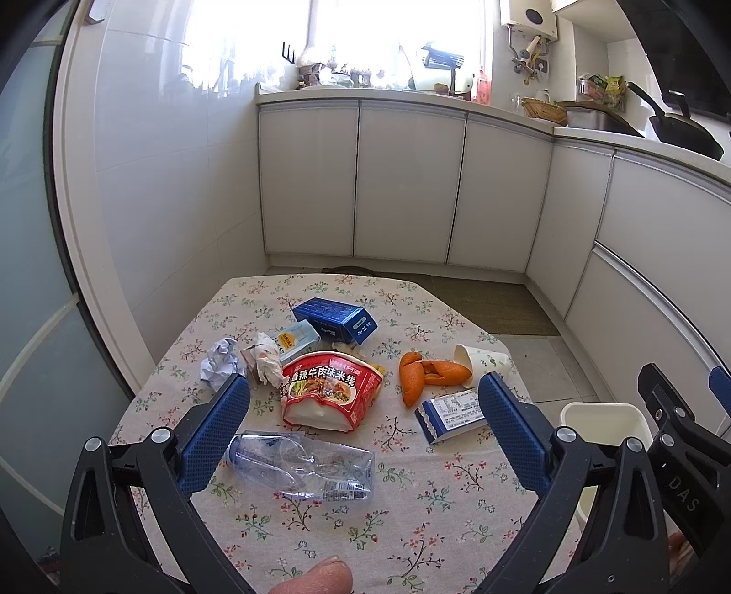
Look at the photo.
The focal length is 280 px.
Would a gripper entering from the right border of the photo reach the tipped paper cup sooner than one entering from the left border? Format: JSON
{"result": "yes"}
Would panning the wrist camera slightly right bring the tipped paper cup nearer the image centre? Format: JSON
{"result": "yes"}
